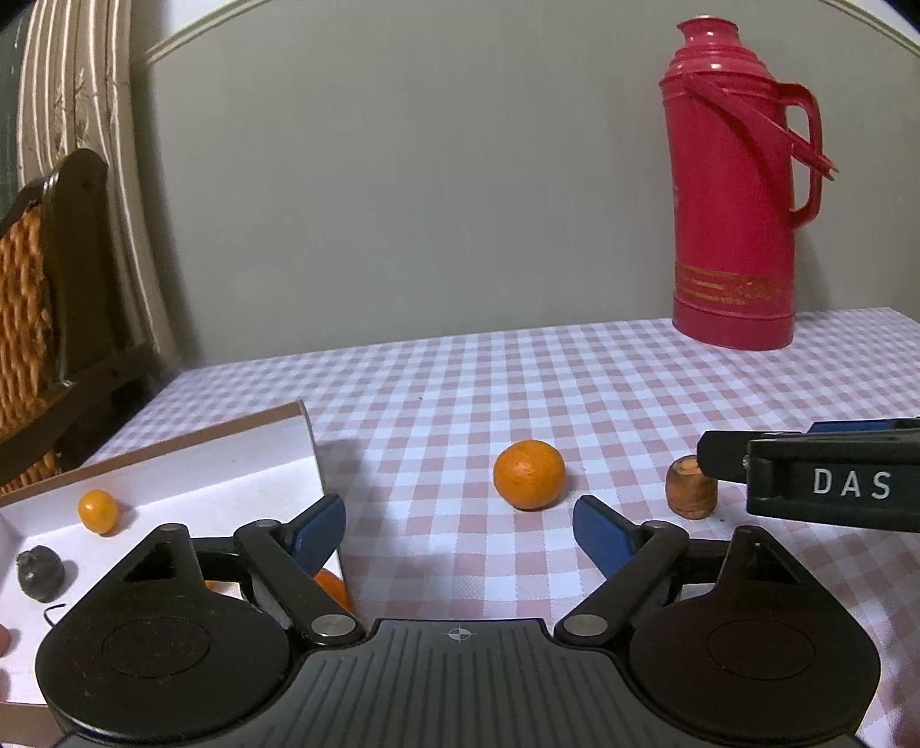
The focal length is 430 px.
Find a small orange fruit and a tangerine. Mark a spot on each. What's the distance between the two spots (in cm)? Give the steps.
Small orange fruit: pixel (98, 511), depth ≈ 21.5 cm
Tangerine: pixel (529, 475), depth ≈ 21.5 cm
Gap in the image plane ≈ 29.4 cm
Depth gap = 21.5 − 21.5 = 0.0 cm
Total distance = √(gap in the image plane² + depth gap²) = √(29.4² + 0.0²) = 29.4 cm
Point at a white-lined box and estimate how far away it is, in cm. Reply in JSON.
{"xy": [173, 495], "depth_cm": 26.4}
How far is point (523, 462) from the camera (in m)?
0.219
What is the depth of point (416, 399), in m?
0.374
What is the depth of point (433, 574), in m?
0.195
